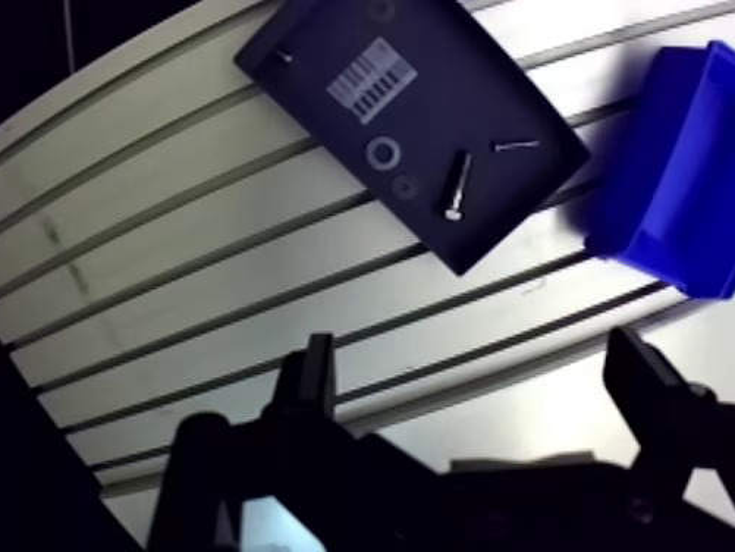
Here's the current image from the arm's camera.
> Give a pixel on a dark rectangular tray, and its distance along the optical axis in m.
(489, 104), 0.361m
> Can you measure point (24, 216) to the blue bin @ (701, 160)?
approx. 0.546m
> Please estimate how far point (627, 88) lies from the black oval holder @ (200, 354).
I don't see the black oval holder anywhere in the frame.
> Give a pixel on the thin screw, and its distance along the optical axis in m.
(517, 144), 0.366m
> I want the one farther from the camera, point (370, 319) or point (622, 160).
point (370, 319)
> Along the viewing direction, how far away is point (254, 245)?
approx. 0.413m
